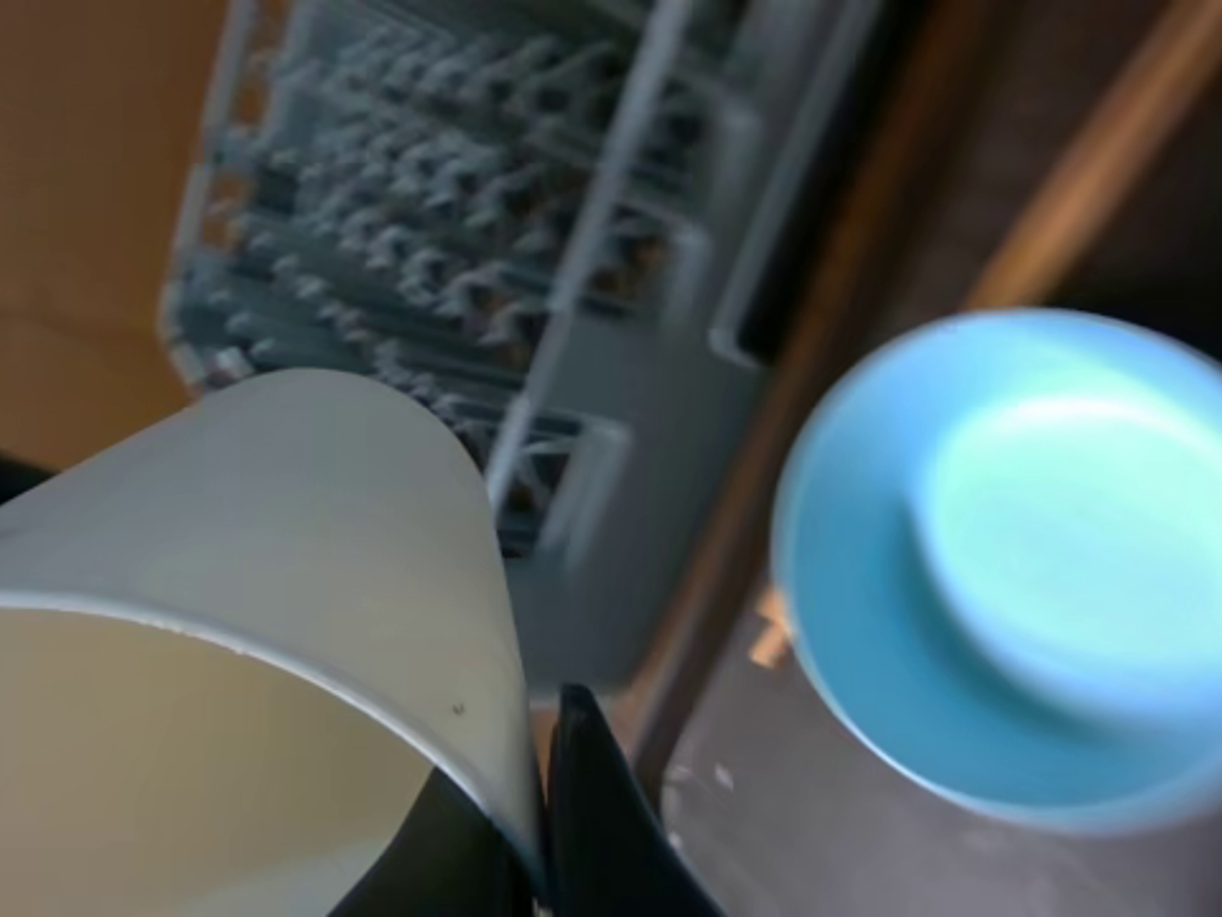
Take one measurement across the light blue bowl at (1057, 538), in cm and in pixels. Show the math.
Actual span ≈ 11.5 cm
Edge pixels: (1056, 312), (1056, 829)
Span in pixels = 829 - 312 = 517 px
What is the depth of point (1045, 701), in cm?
22.1
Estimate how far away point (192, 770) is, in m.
0.11
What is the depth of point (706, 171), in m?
0.26
